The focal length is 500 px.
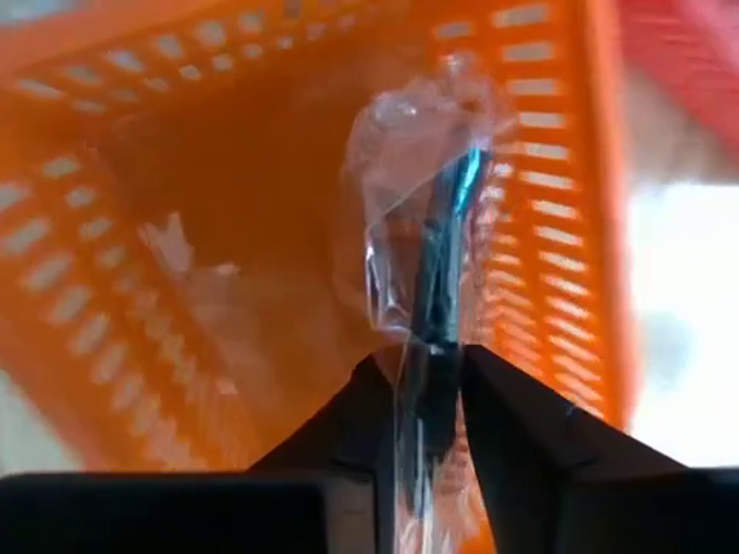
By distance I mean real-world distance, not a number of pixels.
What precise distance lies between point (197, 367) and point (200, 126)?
2.52 inches

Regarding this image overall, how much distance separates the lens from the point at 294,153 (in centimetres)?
13.0

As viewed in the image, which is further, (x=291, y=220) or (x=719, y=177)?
(x=719, y=177)

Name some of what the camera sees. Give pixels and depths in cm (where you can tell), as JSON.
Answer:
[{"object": "clear-wrapped stick", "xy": [422, 231]}, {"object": "orange basket", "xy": [167, 231], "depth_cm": 12.9}]

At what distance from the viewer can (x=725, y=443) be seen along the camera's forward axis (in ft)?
0.811

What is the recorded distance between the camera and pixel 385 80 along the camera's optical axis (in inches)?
5.11

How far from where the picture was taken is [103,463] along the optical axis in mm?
104

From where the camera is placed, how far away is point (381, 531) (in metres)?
0.067

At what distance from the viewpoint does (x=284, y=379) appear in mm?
154

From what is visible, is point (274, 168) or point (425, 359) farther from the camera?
point (274, 168)

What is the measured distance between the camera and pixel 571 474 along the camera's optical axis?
0.184 feet

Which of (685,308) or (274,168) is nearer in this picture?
(274,168)

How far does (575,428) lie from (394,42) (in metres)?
0.103

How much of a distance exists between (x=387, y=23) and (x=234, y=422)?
12.0 cm

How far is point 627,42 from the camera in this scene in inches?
5.62

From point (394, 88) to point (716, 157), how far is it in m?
0.123

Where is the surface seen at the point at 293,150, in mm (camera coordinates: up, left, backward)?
(32, 19, -129)

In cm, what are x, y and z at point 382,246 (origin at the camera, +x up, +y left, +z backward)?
(0.5, -0.3, -9.0)
